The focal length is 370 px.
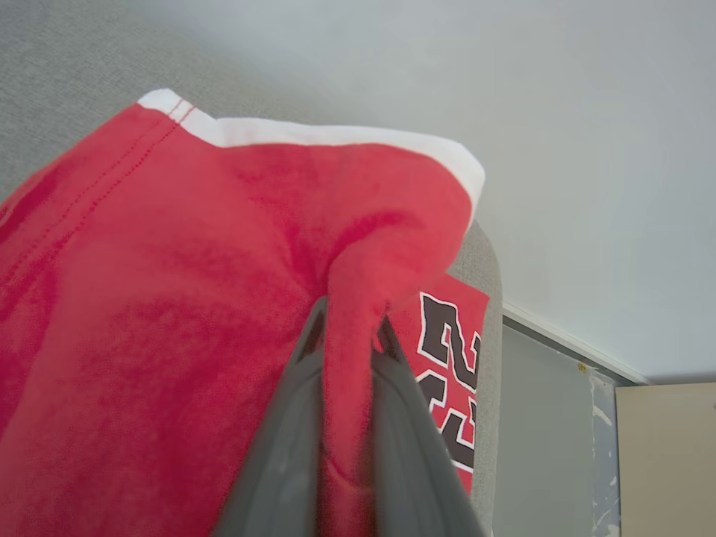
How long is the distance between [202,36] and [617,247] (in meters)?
0.543

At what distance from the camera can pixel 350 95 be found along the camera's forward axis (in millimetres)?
391

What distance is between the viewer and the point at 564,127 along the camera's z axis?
1.204ft

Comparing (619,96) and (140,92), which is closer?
(140,92)

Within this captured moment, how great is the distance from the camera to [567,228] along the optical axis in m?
0.469

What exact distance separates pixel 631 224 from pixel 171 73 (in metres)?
0.496

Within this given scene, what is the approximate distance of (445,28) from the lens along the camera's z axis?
323 millimetres

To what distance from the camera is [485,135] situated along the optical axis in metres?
0.394

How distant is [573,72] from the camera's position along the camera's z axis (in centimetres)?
32.6

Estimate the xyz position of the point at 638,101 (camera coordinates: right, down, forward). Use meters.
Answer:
(0.251, -0.150, 0.329)

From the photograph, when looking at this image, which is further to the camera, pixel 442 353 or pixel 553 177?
pixel 553 177

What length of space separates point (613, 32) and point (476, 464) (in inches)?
13.47

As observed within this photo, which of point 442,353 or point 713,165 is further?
point 713,165

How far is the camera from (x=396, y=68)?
0.360m

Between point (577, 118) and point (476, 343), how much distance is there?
259 millimetres

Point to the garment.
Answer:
(143,298)

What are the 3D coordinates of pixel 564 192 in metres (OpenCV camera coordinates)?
(0.240, -0.088, 0.427)

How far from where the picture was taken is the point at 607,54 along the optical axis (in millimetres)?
307
